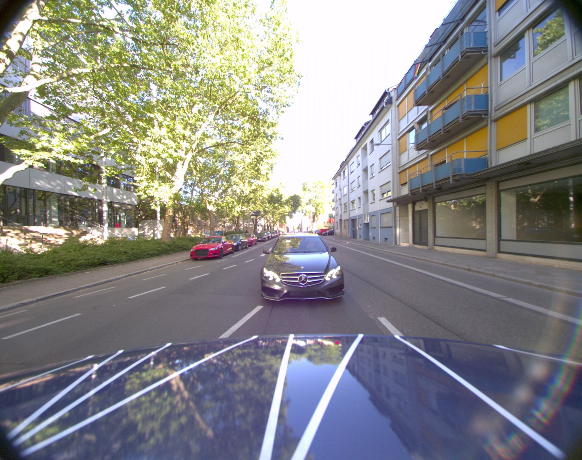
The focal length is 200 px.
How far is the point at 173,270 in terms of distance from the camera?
976cm

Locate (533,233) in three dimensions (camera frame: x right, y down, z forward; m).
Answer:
(15.03, 0.07, 12.74)

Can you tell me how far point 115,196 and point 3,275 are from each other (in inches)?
906

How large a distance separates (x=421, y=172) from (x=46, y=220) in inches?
1166

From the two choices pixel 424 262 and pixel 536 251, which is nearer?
pixel 536 251

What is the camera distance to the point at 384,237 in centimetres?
1990

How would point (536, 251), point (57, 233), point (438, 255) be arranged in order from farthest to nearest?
point (57, 233), point (438, 255), point (536, 251)

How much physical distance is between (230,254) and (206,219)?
36.6 m

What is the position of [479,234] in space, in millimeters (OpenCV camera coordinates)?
(11687, 116, 12760)

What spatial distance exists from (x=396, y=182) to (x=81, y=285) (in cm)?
1981

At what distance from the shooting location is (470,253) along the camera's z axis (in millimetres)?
10199

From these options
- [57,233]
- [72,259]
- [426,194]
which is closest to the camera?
[72,259]

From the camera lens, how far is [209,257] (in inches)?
464

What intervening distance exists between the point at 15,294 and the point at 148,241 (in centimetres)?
915

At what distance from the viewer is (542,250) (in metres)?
7.26

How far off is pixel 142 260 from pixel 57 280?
428cm

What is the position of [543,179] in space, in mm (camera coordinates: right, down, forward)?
(8813, -1863, 7169)

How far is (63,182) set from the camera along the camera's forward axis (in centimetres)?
1904

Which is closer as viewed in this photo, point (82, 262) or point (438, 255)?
point (82, 262)

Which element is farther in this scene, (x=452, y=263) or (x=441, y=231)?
(x=441, y=231)

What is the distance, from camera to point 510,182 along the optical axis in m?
8.26

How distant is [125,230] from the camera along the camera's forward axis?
2589 centimetres

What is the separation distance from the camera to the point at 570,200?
41.6 ft
